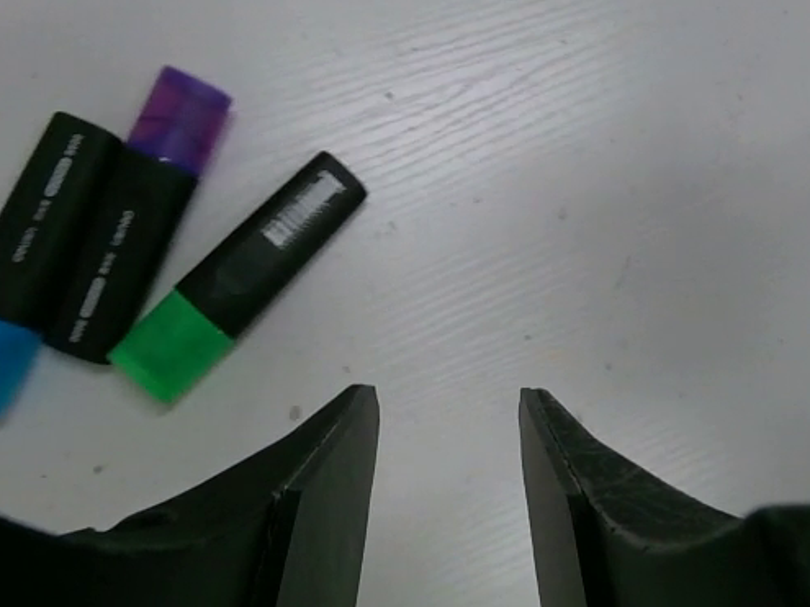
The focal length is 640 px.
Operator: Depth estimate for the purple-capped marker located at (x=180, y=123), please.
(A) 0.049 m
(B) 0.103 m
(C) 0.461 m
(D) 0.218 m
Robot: (D)
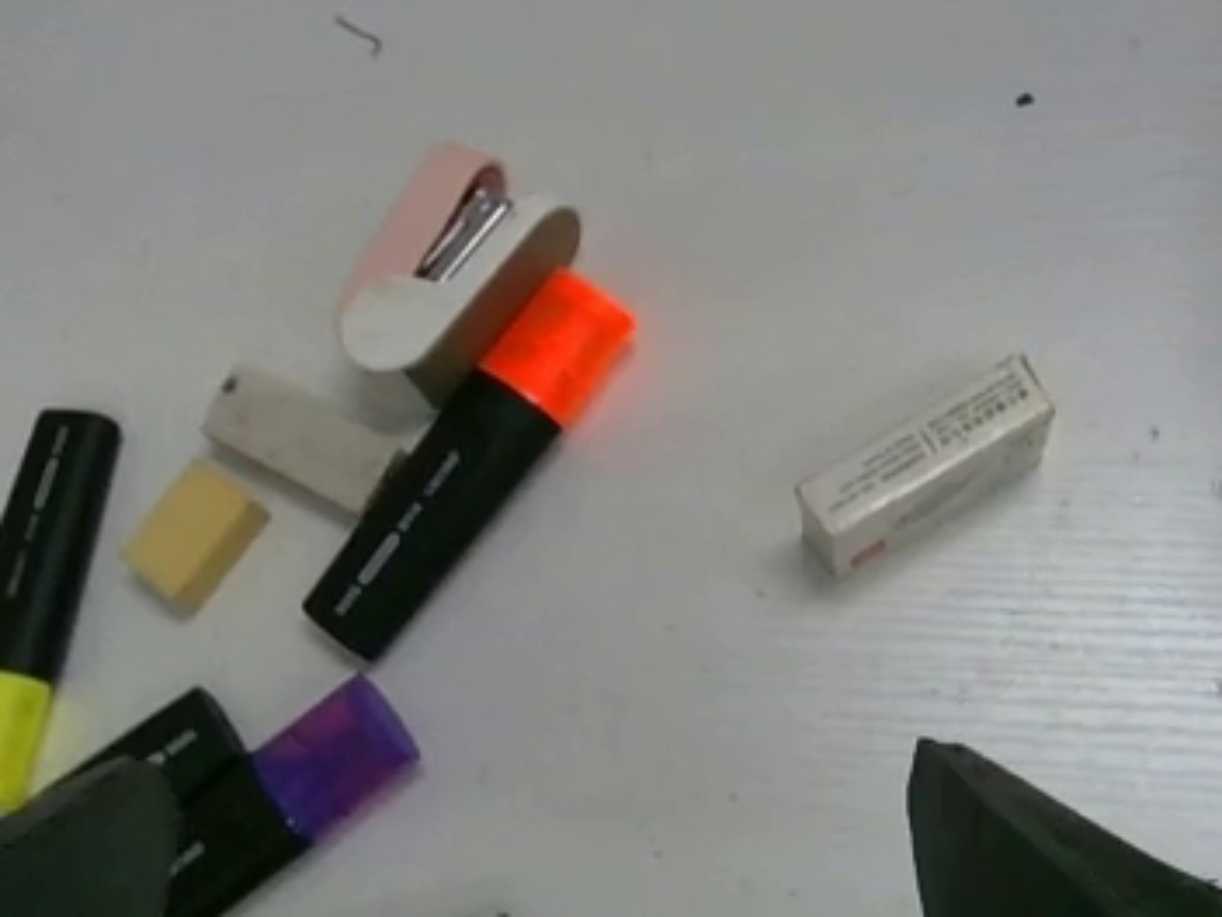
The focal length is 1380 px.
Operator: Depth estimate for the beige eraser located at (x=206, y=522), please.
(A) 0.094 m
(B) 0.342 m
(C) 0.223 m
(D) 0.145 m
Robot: (B)
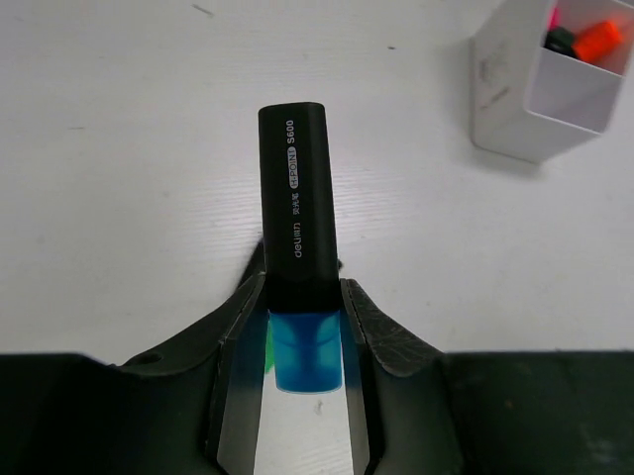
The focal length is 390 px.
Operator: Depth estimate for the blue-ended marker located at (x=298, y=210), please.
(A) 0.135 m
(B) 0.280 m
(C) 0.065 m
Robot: (A)
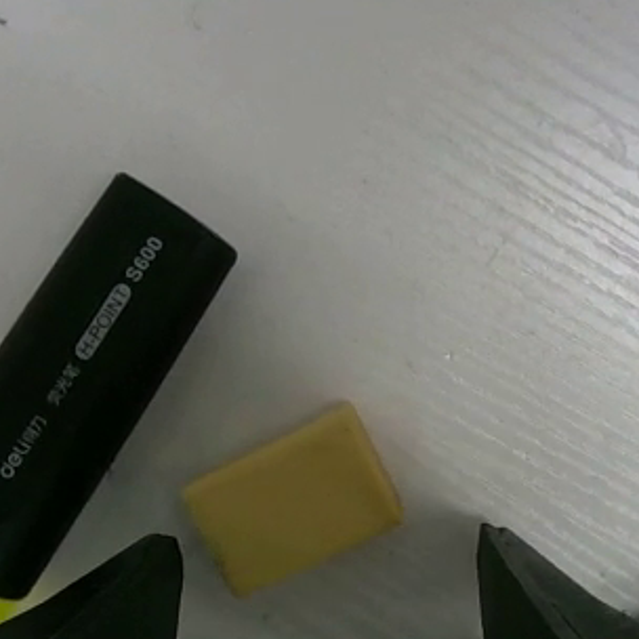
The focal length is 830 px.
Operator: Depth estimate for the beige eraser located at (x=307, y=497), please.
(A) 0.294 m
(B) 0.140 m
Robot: (B)
